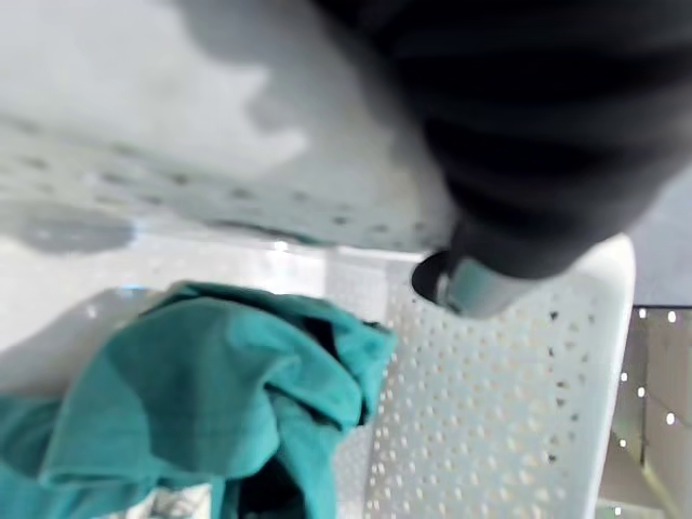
How much distance separates the camera from the point at [440, 269] in inches?
Answer:
3.1
How much distance separates the camera from the point at [559, 378] in inches?
Answer:
6.4
How much distance separates the camera from the point at [49, 316] in inches?
Answer:
4.8
How much distance separates the camera from the point at [498, 267] in inches?
Answer:
2.5
How much distance separates the camera from the point at [30, 381] in inches?
Answer:
4.7
How much distance separates the camera from the point at [458, 453] in inches?
Answer:
7.6
Give me the direct distance from the point at [440, 269] to the point at [498, 267]. Measure in inches.
Answer:
0.7
